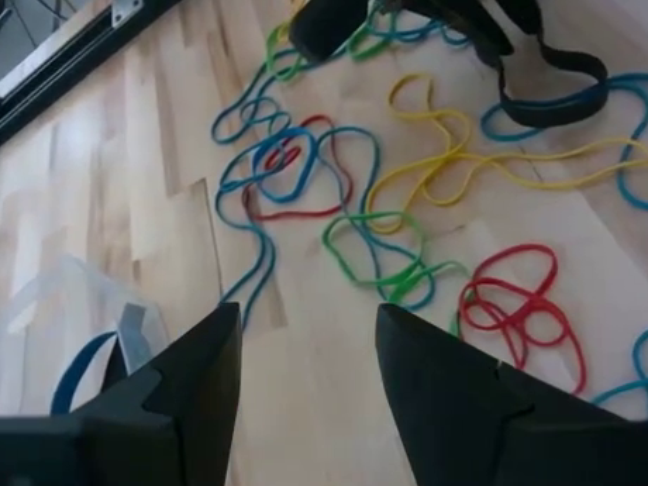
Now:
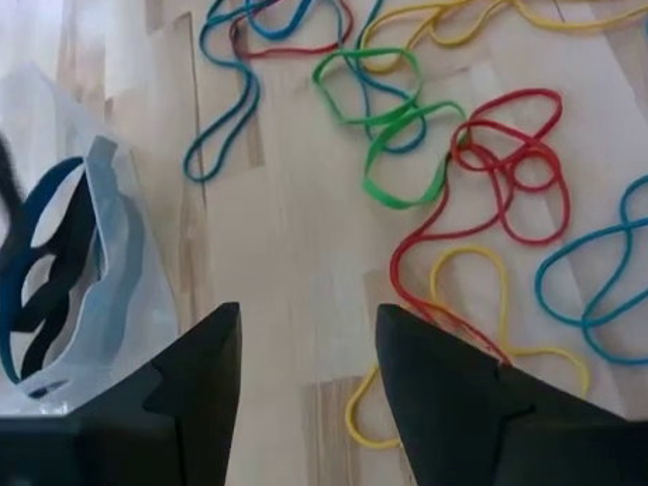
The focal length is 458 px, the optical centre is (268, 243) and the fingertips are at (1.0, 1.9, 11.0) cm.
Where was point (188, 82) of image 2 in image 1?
[208, 245]
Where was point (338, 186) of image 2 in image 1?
[359, 346]
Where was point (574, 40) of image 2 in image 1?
[553, 197]
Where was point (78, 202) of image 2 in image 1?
[112, 371]
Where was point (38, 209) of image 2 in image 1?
[75, 379]
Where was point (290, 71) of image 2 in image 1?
[301, 232]
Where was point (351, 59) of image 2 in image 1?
[357, 222]
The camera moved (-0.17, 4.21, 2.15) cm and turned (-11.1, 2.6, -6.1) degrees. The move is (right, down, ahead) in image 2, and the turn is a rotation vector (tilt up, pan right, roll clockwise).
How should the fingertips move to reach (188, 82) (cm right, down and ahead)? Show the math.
Same point in image 1: (208, 245)
Lens distortion: small
Corrected for the turn = (208, 245) rotated by (11.1, -2.6, 6.1) degrees = (190, 147)
Disparity in y = 147 − 82 = 65 px
Pixels from centre = 147 − 243 = -96 px
Depth = (focal length × move down − pixels from centre × move ahead) ÷ disparity = (458 × 4.21 − (-96) × 2.15) ÷ 65 = (1928.18 − (-206.4)) ÷ 65 = 2134.58 ÷ 65 = 32.8 cm
Right of the camera = (x − centre x) × depth ÷ focal length = (188 − 268) × 32.8 ÷ 458 = -5.7 cm
Down from the camera = (y − centre y) × depth ÷ focal length = (82 − 243) × 32.8 ÷ 458 = -11.5 cm
Offset = (right, down, depth) − fingertips = (-5.7, -11.5, 32.8) − (1.0, 1.9, 11.0) = (-6.7, -13.4, 21.8) cm
Between the fingers? no
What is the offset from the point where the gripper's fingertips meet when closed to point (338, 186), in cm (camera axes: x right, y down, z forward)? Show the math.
Same point in image 1: (359, 346)
Lens distortion: small
Corrected for the turn = (359, 346) rotated by (11.1, -2.6, 6.1) degrees = (329, 263)
Disparity in y = 263 − 186 = 77 px
Pixels from centre = 263 − 243 = 20 px
Depth = (focal length × move down − pixels from centre × move ahead) ÷ disparity = (458 × 4.21 − 20 × 2.15) ÷ 77 = (1928.18 − 43) ÷ 77 = 1885.18 ÷ 77 = 24.5 cm
Right of the camera = (x − centre x) × depth ÷ focal length = (338 − 268) × 24.5 ÷ 458 = 3.7 cm
Down from the camera = (y − centre y) × depth ÷ focal length = (186 − 243) × 24.5 ÷ 458 = -3.0 cm
Offset = (right, down, depth) − fingertips = (3.7, -3.0, 24.5) − (1.0, 1.9, 11.0) = (2.7, -4.9, 13.5) cm
Between the fingers? no
